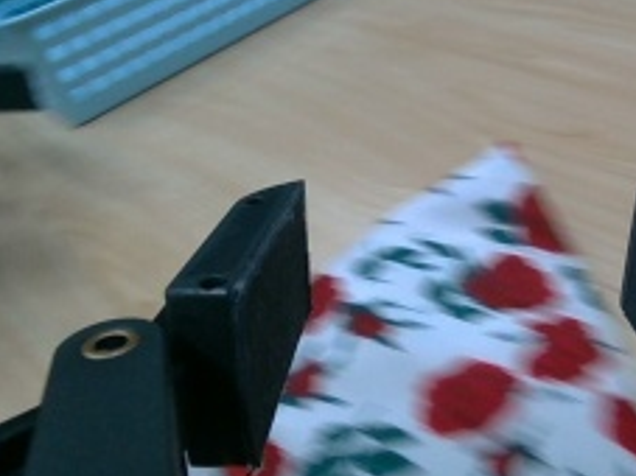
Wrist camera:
- farther of point column 247, row 345 and point column 242, row 191: point column 242, row 191
- farther of point column 88, row 144 and point column 183, row 373: point column 88, row 144
- farther of point column 435, row 138 and point column 600, row 233: point column 435, row 138
- Distance (point column 247, row 345, point column 435, row 138) (inches): 12
- point column 12, row 161 camera depth (inches): 17
- point column 242, row 191 to point column 183, row 373 straight line (inches): 11
